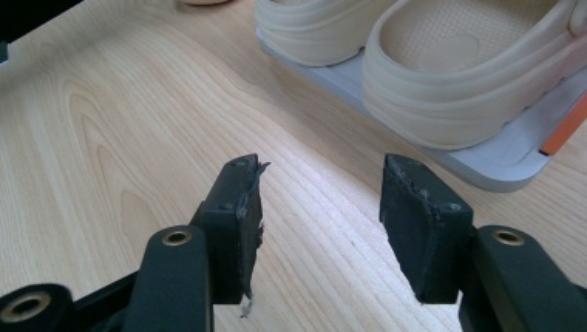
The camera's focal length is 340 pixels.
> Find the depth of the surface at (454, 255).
Approximately 2.9 in
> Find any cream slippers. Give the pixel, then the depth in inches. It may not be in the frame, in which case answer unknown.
(439, 64), 7.5 in
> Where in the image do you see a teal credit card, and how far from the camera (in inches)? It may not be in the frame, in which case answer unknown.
unknown
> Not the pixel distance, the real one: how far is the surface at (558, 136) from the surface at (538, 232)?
Approximately 2.0 in
